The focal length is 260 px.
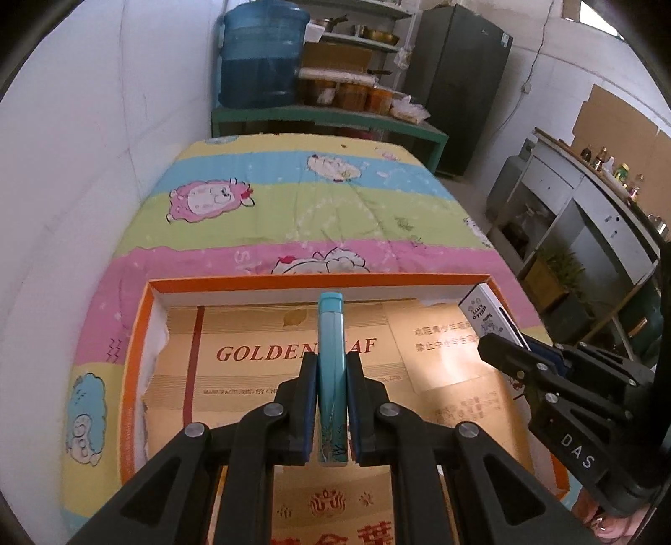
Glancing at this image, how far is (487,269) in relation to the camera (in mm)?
283

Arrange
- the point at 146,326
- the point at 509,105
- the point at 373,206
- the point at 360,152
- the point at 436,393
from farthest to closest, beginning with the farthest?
the point at 509,105
the point at 360,152
the point at 373,206
the point at 436,393
the point at 146,326

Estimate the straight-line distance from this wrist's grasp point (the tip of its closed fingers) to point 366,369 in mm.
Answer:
52

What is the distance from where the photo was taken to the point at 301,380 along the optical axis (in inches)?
3.78

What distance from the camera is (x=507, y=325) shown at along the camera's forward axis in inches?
5.16

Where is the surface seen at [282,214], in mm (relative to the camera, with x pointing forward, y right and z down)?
(279, -57, -89)

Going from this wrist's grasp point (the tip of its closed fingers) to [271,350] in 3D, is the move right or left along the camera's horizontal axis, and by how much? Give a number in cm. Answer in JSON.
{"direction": "left", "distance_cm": 4.2}

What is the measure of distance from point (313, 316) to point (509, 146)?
7.108ft

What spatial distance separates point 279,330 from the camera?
183mm

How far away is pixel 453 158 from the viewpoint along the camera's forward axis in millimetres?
1725

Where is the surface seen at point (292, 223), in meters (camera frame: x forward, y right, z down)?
(0.270, -0.043, -0.075)

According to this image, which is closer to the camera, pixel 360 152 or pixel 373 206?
pixel 373 206

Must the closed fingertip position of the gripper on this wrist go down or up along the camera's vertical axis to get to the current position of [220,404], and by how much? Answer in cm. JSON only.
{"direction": "down", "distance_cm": 3.4}

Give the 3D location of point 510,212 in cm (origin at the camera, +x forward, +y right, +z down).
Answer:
(114.3, 99.3, -44.8)

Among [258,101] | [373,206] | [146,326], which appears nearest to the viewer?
[146,326]

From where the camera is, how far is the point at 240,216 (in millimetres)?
266

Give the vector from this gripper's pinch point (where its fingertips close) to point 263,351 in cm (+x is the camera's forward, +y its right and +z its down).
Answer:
(3.9, -4.7, 0.6)

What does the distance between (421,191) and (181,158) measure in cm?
43.3

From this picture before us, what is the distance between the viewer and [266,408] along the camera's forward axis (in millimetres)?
78

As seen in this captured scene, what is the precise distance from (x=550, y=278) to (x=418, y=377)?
1.196 meters

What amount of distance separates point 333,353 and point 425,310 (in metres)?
0.132

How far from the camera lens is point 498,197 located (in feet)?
4.366

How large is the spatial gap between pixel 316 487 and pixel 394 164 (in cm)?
50.3

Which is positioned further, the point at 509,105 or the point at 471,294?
the point at 509,105

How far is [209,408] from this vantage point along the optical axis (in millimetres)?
134

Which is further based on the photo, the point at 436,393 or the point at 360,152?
the point at 360,152

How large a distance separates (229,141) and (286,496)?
0.562 m
